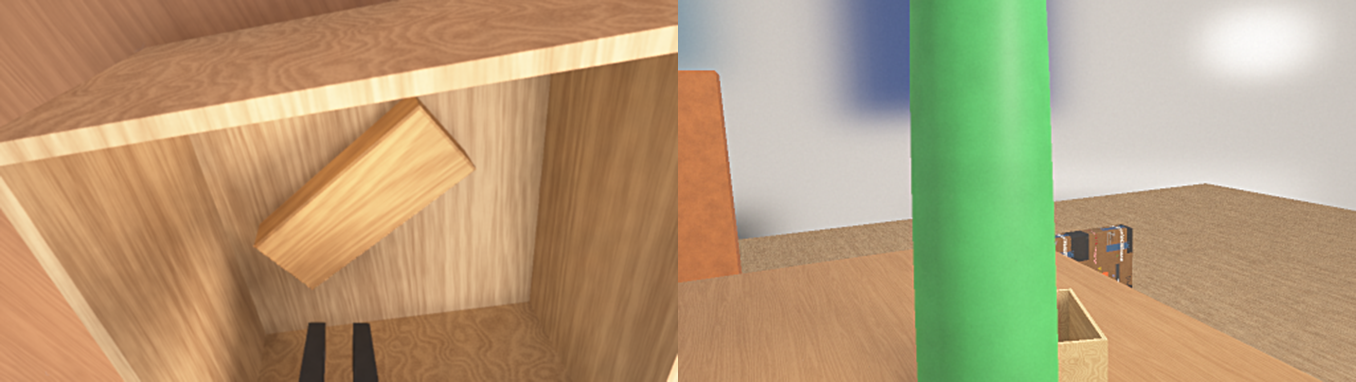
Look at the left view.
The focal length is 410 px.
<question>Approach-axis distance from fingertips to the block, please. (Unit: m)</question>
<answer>0.031</answer>
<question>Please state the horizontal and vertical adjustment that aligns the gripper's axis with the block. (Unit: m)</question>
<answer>0.009 to the right, 0.038 up</answer>
